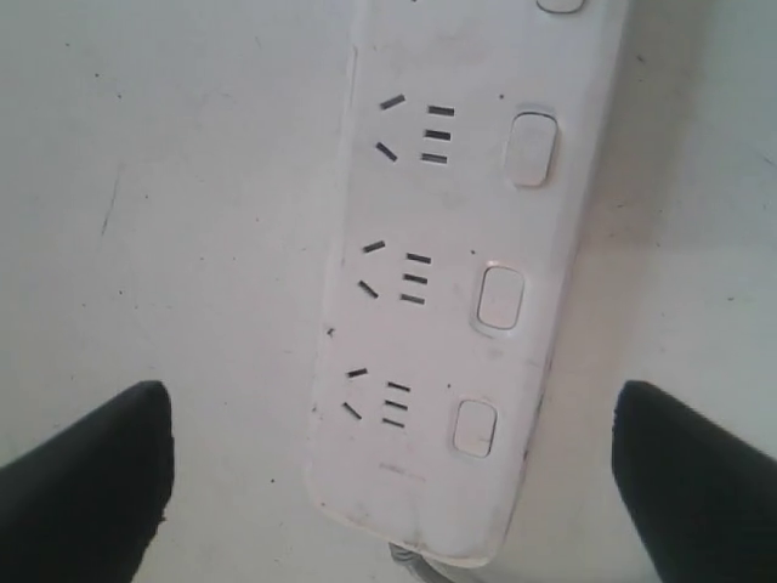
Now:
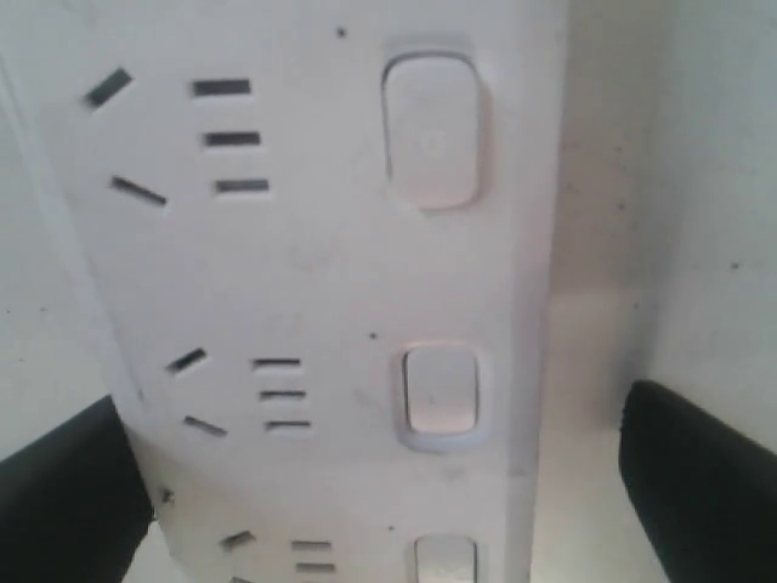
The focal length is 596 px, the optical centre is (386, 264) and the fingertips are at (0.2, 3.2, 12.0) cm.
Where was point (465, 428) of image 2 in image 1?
[508, 325]
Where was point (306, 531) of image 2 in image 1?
[399, 377]
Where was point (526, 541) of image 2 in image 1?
[527, 416]
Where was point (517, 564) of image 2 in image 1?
[519, 433]
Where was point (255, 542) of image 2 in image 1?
[366, 375]
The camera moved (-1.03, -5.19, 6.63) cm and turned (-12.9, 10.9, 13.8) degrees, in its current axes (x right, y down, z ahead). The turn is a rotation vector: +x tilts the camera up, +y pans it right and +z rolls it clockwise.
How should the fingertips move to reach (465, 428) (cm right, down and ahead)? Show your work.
Same point in image 1: (508, 325)
Lens distortion: small
With the camera's turn undone = (508, 325) rotated by (12.9, -10.9, -13.8) degrees = (389, 174)
Disparity in y = 174 - 428 = -254 px
Pixels from centre = 174 - 264 = -90 px
Depth = (focal length · move down - pixels from centre · move ahead) / disparity = (596 · (-5.19) - (-90) · 6.63) / (-254) = (-3093.24 - (-596.7)) / (-254) = -2496.54 / (-254) = 9.8 cm
Right of the camera = (x - centre x) · depth / focal length = (465 - 386) · 9.8 / 596 = 1.3 cm
Down from the camera = (y - centre y) · depth / focal length = (428 - 264) · 9.8 / 596 = 2.7 cm
Offset = (right, down, depth) - fingertips = (1.3, 2.7, 9.8) - (0.2, 3.2, 12.0) = (1.1, -0.5, -2.2) cm
Between the fingers? maybe
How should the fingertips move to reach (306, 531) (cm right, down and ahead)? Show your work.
Same point in image 1: (399, 377)
Lens distortion: small
With the camera's turn undone = (399, 377) rotated by (12.9, -10.9, -13.8) degrees = (297, 250)
Disparity in y = 250 - 531 = -281 px
Pixels from centre = 250 - 264 = -14 px
Depth = (focal length · move down - pixels from centre · move ahead) / disparity = (596 · (-5.19) - (-14) · 6.63) / (-281) = (-3093.24 - (-92.82)) / (-281) = -3000.42 / (-281) = 10.7 cm
Right of the camera = (x - centre x) · depth / focal length = (306 - 386) · 10.7 / 596 = -1.4 cm
Down from the camera = (y - centre y) · depth / focal length = (531 - 264) · 10.7 / 596 = 4.8 cm
Offset = (right, down, depth) - fingertips = (-1.4, 4.8, 10.7) - (0.2, 3.2, 12.0) = (-1.6, 1.6, -1.3) cm
Between the fingers? maybe
